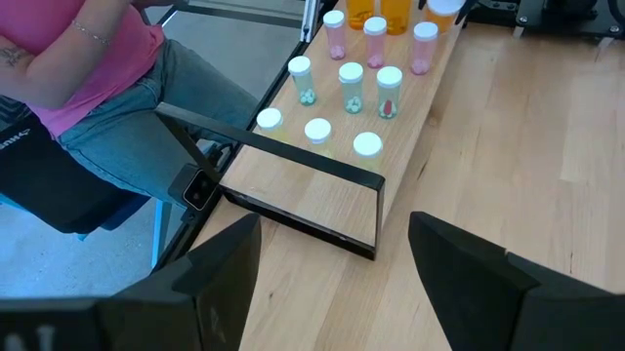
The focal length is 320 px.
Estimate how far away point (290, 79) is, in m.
0.449
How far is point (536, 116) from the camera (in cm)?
40.4
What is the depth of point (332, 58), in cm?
45.5
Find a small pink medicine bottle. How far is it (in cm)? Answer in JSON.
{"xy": [426, 29], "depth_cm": 36.3}
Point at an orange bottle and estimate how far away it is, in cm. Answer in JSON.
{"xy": [354, 14], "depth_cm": 46.2}
